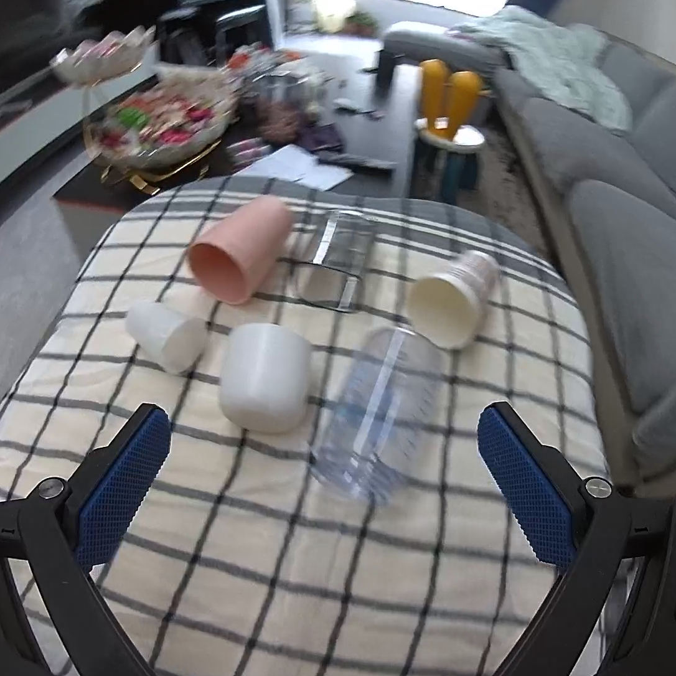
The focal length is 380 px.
Can you measure the checkered cloth @ (256,556) to the pink cup @ (241,257)? Reply in plain English.
Answer:
Between the checkered cloth and the pink cup, the distance is 0.242 m.
real length of the pink cup? Reply in plain English.
Answer:
The estimate for the length of the pink cup is 0.120 m.
With the gripper opened to 0.1 m, will the pink cup fit between the fingers?
Answer:
Yes
So how far away from us is the checkered cloth in this picture? Reply in plain English.
Answer:
From the viewpoint of this photo, the checkered cloth is 0.225 m away.
